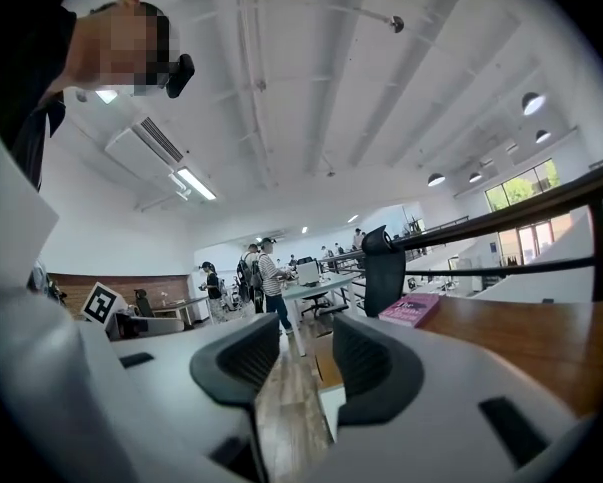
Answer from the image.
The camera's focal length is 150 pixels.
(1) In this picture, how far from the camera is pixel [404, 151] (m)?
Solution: ~3.51 m
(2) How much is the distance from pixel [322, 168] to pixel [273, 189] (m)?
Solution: ~1.56 m
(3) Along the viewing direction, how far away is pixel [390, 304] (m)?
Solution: ~0.73 m
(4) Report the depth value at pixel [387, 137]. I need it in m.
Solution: ~3.13 m
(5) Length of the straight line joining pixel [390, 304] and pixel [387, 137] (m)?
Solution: ~4.27 m
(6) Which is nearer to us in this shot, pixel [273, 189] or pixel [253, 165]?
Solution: pixel [253, 165]
